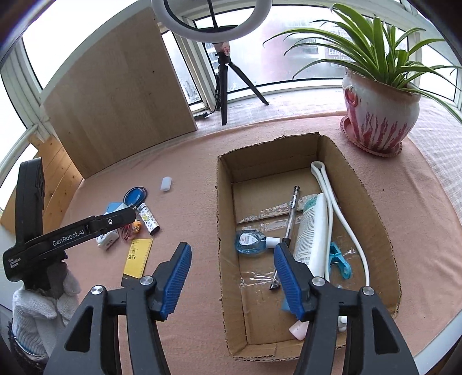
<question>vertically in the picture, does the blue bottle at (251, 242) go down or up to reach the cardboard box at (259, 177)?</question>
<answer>Up.</answer>
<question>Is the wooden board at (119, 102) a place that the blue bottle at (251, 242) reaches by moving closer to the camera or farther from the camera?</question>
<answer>Farther.</answer>
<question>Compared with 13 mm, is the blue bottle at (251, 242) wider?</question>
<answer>Yes.</answer>
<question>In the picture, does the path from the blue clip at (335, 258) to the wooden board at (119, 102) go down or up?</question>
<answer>Up.</answer>
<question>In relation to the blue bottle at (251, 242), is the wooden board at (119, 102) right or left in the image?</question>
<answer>Left.</answer>
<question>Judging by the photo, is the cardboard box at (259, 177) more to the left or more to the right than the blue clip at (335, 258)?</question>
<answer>Left.</answer>
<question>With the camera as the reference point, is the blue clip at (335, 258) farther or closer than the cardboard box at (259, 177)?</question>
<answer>Closer.</answer>
